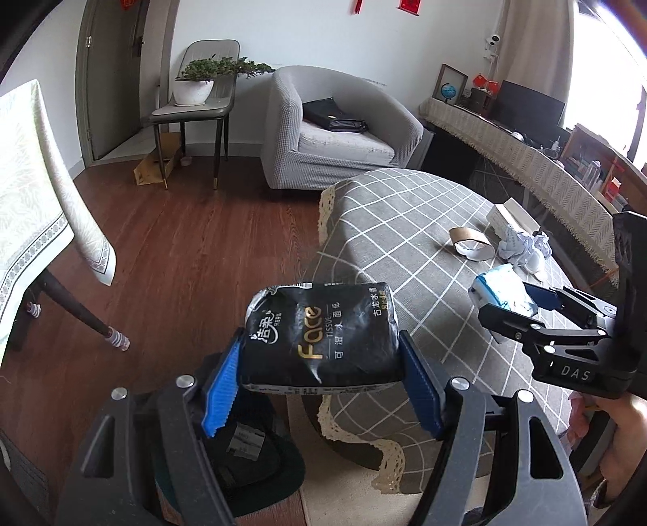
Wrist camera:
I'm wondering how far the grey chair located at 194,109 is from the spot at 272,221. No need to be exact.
672 millimetres
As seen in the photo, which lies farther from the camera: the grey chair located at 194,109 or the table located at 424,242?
the grey chair
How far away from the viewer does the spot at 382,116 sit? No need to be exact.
1103 millimetres
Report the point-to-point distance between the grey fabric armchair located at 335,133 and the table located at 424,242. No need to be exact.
975 millimetres
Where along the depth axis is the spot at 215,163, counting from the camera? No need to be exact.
1087 millimetres
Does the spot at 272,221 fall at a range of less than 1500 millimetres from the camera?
yes
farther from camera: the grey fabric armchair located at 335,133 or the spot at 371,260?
the grey fabric armchair located at 335,133
